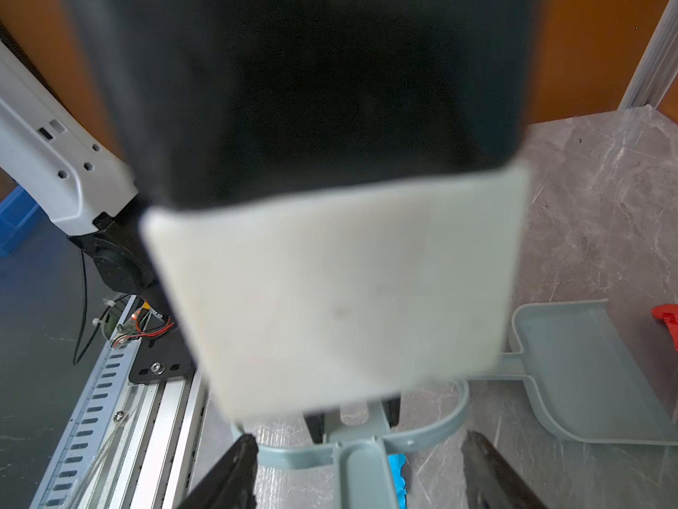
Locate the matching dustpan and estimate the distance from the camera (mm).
x=591, y=380, 288 mm
